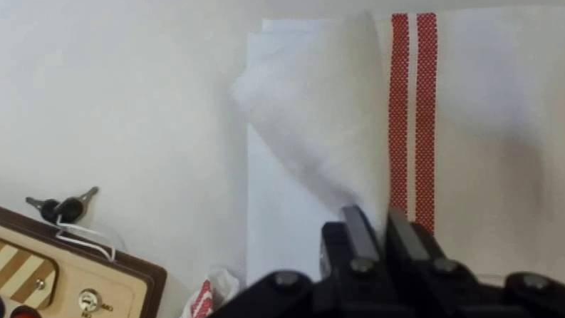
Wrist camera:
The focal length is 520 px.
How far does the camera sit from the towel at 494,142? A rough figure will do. 11 inches.
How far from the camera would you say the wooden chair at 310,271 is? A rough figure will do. This image doesn't seem to have a wooden chair in it.
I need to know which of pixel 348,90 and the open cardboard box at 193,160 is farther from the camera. I don't see an open cardboard box.
